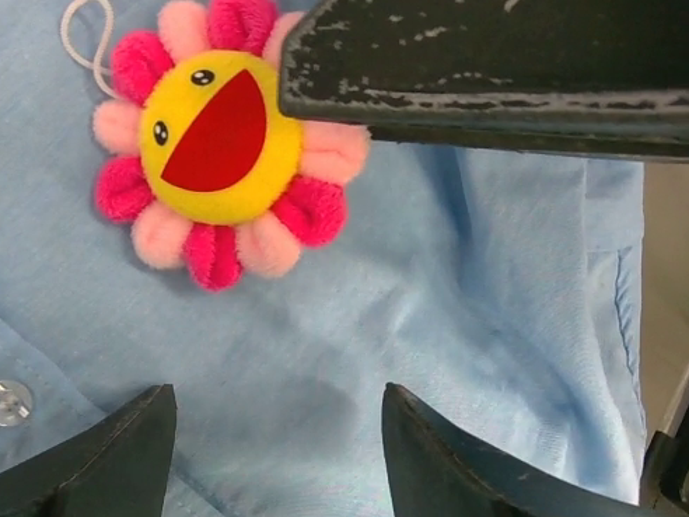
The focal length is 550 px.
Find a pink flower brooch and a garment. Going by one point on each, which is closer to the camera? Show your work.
Pink flower brooch: at (226, 184), depth ≈ 13.0 cm
Garment: at (478, 285), depth ≈ 17.9 cm
Compare the depths: 13.0 < 17.9
Closer to the camera: pink flower brooch
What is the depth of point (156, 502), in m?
0.125
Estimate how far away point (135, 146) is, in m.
0.136
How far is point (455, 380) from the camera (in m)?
0.173
